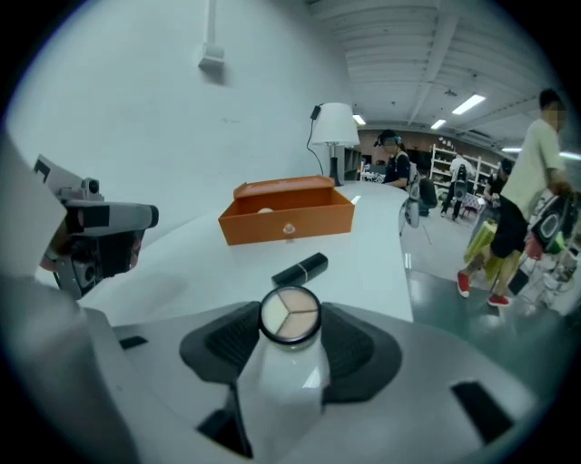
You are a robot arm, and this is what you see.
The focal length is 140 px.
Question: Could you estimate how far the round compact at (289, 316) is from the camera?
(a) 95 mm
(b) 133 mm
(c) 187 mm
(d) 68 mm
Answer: a

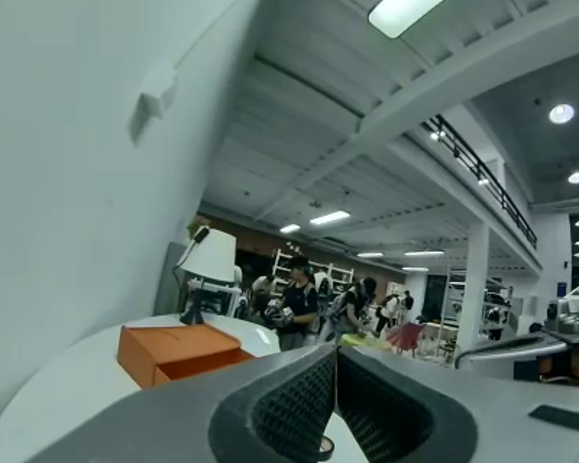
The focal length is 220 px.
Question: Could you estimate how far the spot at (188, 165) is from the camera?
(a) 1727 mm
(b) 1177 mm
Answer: b

